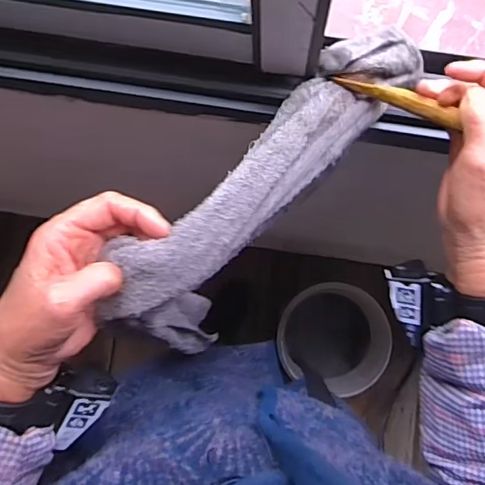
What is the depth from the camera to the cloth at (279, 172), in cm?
38.1
